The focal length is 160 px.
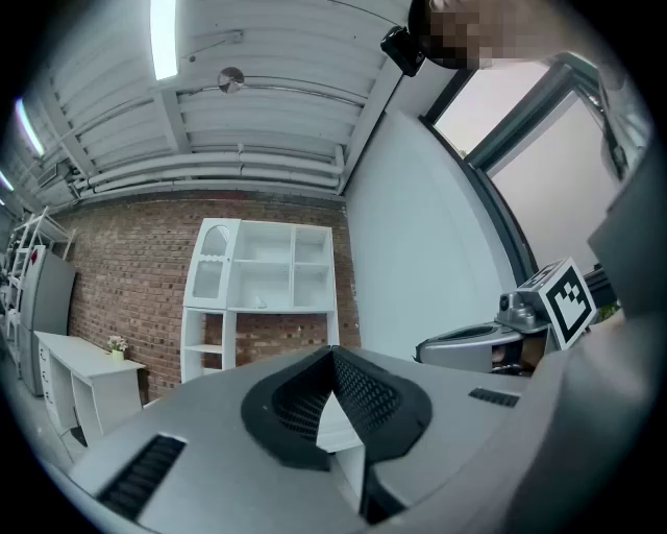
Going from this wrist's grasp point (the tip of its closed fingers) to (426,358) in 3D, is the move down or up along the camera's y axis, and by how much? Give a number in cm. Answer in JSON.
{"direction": "down", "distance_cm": 4.6}

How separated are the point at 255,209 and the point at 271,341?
4.202ft

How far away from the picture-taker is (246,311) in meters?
0.897

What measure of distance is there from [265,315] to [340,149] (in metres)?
1.804

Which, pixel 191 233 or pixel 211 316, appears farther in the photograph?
pixel 191 233

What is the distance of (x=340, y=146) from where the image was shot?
1485 mm

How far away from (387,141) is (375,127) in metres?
0.341

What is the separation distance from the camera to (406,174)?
88.1cm

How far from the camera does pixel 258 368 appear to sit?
7.1 cm

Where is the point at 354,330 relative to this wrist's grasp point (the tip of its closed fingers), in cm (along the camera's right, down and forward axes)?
(17.7, 51.5, 124.7)

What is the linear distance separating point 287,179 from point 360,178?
2.486 ft

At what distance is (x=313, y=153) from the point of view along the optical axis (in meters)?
1.559

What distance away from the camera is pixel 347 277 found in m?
1.512

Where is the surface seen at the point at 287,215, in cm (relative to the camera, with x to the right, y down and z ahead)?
(-49.1, -54.1, 155.9)

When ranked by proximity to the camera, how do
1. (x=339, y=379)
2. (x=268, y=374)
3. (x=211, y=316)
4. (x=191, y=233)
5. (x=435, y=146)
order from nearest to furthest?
(x=268, y=374)
(x=339, y=379)
(x=435, y=146)
(x=211, y=316)
(x=191, y=233)

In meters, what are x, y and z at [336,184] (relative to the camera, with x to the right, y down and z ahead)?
(0.019, -0.868, 1.529)

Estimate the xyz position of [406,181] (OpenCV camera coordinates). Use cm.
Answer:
(46.6, -54.8, 88.7)

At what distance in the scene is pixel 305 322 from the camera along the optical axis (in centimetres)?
126.1

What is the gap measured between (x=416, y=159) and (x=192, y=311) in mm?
1724

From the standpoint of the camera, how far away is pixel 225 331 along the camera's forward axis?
808 mm

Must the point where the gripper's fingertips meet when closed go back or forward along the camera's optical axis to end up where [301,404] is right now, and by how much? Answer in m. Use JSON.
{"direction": "back", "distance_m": 0.046}

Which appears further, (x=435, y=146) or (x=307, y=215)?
(x=307, y=215)

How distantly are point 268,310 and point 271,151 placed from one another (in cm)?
167.6

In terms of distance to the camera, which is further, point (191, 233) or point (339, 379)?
point (191, 233)

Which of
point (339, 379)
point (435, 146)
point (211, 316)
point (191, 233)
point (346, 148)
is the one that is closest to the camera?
point (339, 379)

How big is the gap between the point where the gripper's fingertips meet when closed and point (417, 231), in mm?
891

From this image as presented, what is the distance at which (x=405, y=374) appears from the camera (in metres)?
0.061
